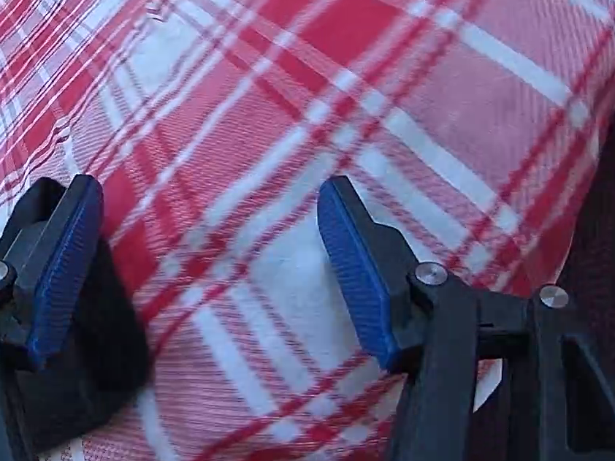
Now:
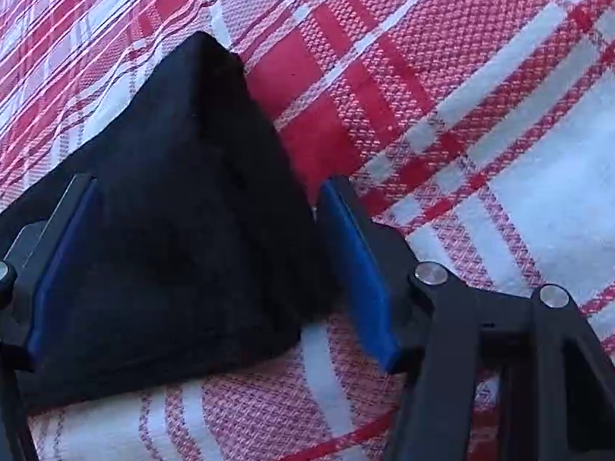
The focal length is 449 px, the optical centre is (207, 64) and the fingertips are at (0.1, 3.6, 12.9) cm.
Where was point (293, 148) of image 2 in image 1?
[120, 262]
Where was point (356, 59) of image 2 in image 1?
[160, 188]
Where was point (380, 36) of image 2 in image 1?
[176, 168]
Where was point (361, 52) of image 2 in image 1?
[163, 183]
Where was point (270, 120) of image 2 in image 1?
[106, 239]
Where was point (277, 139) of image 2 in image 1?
[110, 255]
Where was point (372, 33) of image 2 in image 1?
[171, 165]
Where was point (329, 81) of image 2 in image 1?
[143, 207]
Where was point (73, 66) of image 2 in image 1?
out of view
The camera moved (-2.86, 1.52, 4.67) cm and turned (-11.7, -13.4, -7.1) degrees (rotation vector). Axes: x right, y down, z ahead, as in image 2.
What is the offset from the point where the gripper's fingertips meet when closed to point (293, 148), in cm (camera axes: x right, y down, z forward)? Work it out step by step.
Match in image 1: (120, 262)
Lens distortion: too large to triangulate
Depth ≈ 14.0 cm
Right of the camera = (x - centre x) × depth / focal length = (293 - 207) × 14.0 / 449 = 2.7 cm
Down from the camera = (y - centre y) × depth / focal length = (148 - 64) × 14.0 / 449 = 2.6 cm
Offset = (right, down, depth) - fingertips = (2.7, 2.6, 14.0) - (0.1, 3.6, 12.9) = (2.6, -1.0, 1.1) cm
Between the fingers? maybe
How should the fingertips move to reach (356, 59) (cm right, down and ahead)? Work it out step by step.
Match in image 1: (160, 188)
Lens distortion: too large to triangulate
Depth ≈ 13.9 cm
Right of the camera ≈ 4.8 cm
Down from the camera ≈ -0.2 cm
Offset = (right, down, depth) - fingertips = (4.8, -0.2, 13.9) - (0.1, 3.6, 12.9) = (4.7, -3.8, 1.0) cm
Between the fingers? no
